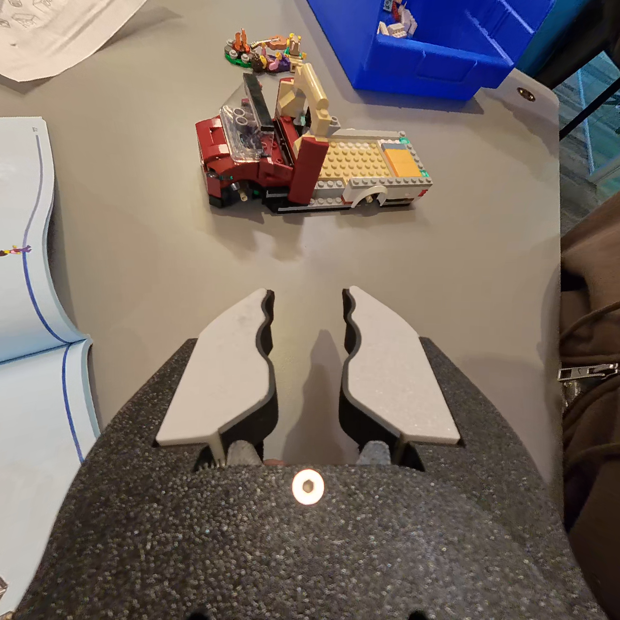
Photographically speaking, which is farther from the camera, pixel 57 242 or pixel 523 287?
pixel 523 287

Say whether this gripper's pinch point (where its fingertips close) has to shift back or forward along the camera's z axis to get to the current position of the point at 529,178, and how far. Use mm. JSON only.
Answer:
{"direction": "forward", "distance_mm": 179}

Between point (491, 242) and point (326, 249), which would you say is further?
point (491, 242)

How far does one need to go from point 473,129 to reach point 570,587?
440mm

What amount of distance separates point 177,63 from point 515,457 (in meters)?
0.360

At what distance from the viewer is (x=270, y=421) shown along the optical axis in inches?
2.95

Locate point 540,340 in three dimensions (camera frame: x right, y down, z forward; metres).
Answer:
(0.197, 0.026, 0.222)

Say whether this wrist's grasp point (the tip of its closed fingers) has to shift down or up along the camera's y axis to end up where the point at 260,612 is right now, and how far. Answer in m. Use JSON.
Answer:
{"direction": "down", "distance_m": 0.052}

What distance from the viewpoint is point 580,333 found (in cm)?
21.9

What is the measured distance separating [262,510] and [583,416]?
0.254m

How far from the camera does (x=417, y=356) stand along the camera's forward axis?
0.084 m

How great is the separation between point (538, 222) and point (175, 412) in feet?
1.266

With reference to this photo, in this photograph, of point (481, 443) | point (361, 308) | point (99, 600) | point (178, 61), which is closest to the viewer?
point (99, 600)

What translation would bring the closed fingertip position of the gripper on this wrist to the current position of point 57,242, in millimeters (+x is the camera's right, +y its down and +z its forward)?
(-148, -31, 10)

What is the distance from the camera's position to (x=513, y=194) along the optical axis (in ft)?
0.986

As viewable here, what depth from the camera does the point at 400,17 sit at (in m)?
0.400

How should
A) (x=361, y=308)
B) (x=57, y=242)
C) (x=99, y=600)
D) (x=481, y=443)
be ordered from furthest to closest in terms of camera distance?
(x=57, y=242), (x=361, y=308), (x=481, y=443), (x=99, y=600)

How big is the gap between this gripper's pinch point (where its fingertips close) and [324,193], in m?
0.105

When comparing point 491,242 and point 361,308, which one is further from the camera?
point 491,242

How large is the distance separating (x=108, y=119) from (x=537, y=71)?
0.964m

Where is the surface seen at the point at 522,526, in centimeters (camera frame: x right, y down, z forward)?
(3.9, 4.0, 4.8)

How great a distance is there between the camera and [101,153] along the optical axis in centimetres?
18.4

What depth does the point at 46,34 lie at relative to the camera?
7.96 inches

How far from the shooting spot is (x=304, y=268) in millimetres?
191

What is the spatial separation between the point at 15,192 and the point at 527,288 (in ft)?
1.267

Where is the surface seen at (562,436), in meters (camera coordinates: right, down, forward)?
(0.188, 0.094, 0.194)

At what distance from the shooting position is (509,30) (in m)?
0.312
